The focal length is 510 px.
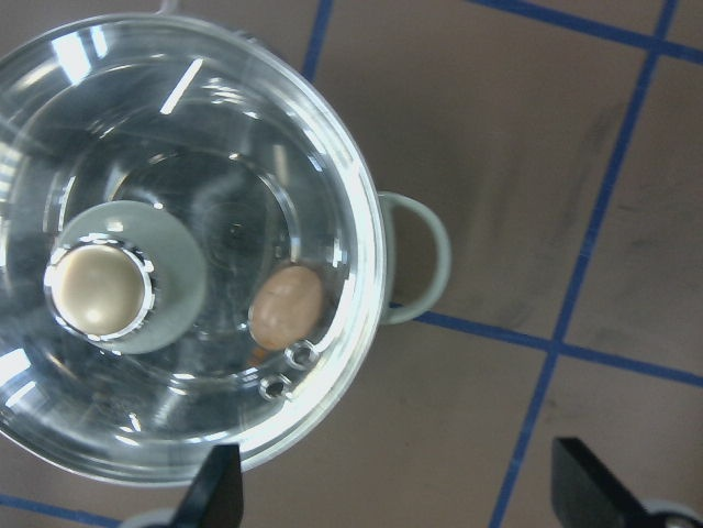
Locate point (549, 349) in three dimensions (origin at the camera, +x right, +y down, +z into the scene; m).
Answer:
(0.150, 0.069, 0.398)

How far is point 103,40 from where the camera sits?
24.7 centimetres

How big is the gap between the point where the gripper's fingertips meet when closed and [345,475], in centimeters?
28.1

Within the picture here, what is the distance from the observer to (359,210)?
273 mm

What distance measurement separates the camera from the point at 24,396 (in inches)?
10.53

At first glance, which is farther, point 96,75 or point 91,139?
point 91,139

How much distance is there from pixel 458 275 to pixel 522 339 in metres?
0.07

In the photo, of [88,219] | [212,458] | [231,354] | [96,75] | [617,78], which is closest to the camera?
[212,458]

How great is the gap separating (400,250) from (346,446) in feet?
0.54

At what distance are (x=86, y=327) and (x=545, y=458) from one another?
358mm

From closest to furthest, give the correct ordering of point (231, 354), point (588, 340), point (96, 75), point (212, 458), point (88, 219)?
point (212, 458) < point (88, 219) < point (96, 75) < point (231, 354) < point (588, 340)

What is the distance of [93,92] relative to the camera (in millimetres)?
269

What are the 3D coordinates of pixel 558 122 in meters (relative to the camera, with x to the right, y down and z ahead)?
(0.147, -0.101, 0.373)

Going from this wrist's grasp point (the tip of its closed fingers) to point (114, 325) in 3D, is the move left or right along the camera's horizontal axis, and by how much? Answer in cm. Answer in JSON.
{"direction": "left", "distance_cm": 11.2}

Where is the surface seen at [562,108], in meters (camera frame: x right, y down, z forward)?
(0.150, -0.111, 0.371)

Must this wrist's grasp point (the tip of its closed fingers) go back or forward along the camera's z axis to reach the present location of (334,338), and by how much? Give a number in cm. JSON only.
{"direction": "forward", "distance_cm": 13.2}

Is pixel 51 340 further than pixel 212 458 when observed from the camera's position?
Yes

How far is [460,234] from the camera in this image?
1.264 feet

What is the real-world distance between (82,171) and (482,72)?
0.901 ft

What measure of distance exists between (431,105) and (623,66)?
0.464 feet

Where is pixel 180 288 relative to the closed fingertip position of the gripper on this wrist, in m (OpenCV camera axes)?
(-0.089, -0.048, 0.065)

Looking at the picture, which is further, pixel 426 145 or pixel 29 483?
pixel 29 483

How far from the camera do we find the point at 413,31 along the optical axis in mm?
364

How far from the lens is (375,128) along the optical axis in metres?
0.37

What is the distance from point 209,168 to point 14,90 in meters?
0.11

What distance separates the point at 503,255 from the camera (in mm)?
387

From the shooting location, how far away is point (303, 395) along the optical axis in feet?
0.94
